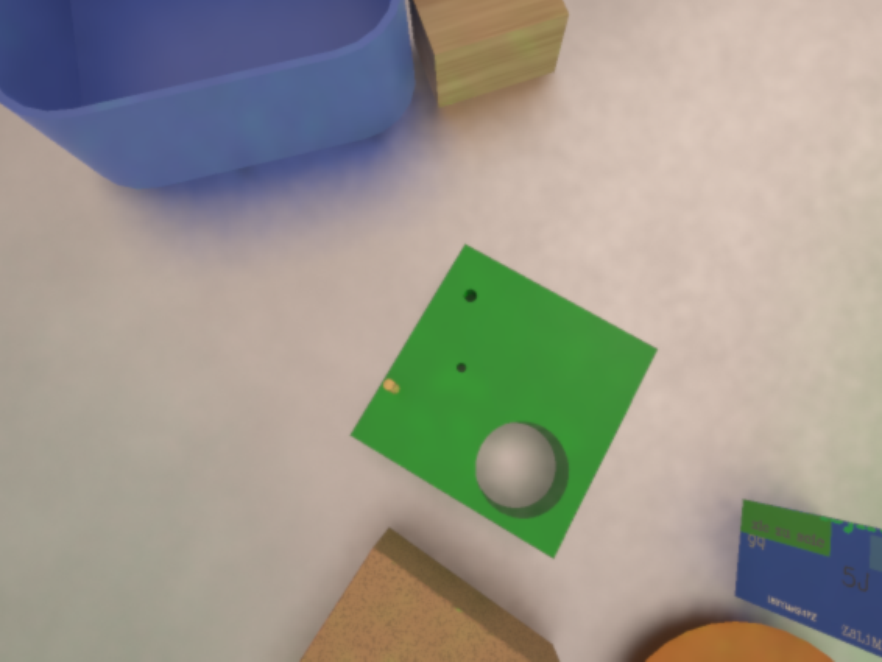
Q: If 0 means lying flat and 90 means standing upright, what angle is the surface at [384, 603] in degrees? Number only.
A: 0
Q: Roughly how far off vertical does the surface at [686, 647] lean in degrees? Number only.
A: 71
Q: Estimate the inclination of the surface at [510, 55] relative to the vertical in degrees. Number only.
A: 0
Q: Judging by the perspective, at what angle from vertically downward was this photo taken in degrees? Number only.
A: 10
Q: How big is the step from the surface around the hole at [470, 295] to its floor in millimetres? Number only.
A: 13
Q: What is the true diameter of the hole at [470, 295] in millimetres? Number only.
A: 7
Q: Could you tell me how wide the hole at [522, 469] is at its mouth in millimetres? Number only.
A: 46
